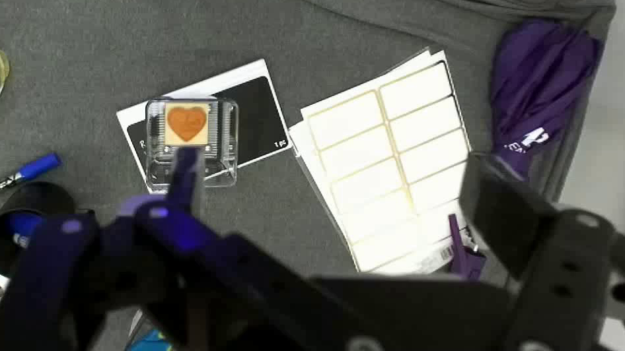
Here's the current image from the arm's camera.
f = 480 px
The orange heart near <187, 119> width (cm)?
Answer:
~4.0 cm
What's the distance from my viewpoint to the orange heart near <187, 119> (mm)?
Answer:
~564 mm
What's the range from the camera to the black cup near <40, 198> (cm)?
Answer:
~53.8 cm
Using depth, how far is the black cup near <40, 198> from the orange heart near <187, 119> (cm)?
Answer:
~18.4 cm
